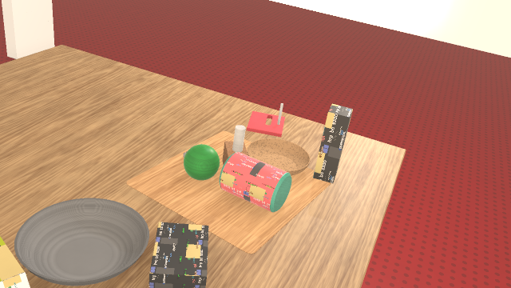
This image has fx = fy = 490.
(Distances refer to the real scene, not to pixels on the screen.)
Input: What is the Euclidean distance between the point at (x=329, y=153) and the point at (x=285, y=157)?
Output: 112 mm
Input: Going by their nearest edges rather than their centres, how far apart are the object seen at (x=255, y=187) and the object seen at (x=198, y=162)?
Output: 23 mm
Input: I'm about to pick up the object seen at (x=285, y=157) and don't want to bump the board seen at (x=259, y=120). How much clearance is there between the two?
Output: 76 mm
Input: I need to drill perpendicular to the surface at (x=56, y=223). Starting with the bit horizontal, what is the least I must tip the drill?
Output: 47 degrees
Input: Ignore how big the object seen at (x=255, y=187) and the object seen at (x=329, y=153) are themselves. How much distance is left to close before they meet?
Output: 105 mm
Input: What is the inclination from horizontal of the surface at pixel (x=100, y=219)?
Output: 40 degrees
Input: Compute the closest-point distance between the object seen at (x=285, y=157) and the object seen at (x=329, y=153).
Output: 13 mm
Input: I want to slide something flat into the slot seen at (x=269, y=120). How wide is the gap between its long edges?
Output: 13 mm
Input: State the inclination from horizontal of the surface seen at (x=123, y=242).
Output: 30 degrees
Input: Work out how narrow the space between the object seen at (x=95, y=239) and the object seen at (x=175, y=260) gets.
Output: 10 mm
